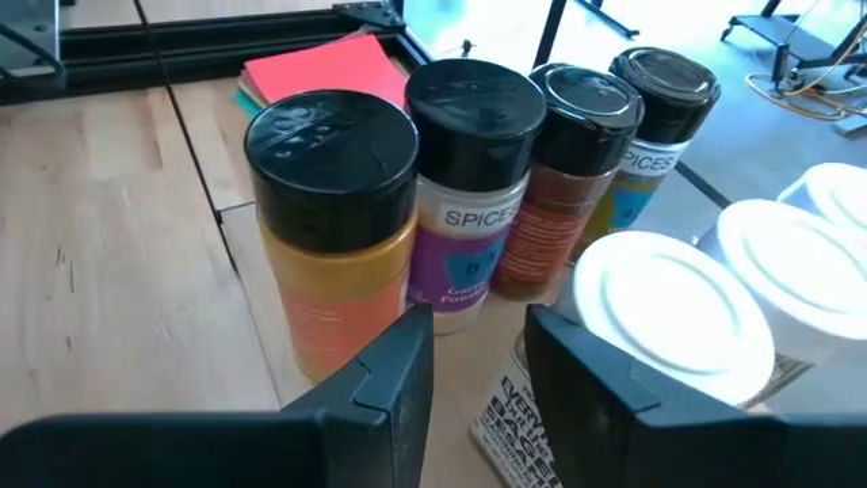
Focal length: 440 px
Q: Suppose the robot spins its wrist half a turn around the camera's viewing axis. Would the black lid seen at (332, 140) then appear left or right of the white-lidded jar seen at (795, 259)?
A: right
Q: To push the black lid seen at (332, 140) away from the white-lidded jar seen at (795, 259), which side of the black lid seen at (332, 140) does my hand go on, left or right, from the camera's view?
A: right
